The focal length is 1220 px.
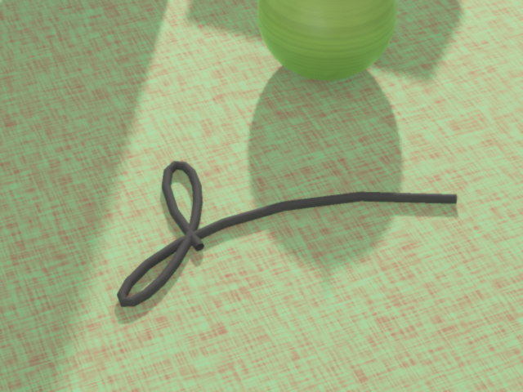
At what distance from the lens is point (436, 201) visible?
57.2 centimetres

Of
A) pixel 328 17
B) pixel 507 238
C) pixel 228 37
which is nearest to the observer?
pixel 507 238

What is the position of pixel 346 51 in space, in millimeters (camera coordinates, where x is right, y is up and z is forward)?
(42, 71, 605)

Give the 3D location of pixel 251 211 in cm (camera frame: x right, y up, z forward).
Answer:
(-0.5, -0.7, 56.2)

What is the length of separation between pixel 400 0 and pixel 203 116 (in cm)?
15.3

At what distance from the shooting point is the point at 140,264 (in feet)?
1.762

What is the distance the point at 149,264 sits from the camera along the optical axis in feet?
1.763

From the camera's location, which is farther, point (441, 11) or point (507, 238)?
point (441, 11)

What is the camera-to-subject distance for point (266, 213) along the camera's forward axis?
1.849 feet

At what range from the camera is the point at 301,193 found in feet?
1.899

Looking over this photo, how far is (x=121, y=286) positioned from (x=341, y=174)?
0.127 m

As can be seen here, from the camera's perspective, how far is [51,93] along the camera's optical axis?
631 mm

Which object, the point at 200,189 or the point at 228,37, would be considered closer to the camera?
the point at 200,189

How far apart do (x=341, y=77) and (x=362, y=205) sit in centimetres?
8.3

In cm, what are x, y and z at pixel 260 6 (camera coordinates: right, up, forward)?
(-0.1, 9.7, 62.1)

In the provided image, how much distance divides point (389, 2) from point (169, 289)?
0.625 feet

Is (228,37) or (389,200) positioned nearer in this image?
(389,200)

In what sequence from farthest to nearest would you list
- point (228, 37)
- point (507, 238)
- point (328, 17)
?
point (228, 37) → point (328, 17) → point (507, 238)

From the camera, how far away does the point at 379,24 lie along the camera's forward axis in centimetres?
60.7

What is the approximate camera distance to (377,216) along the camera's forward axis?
568 millimetres

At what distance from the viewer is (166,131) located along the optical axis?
61.0 centimetres

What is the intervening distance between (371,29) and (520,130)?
0.091 m

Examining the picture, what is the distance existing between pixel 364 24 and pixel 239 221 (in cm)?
12.1
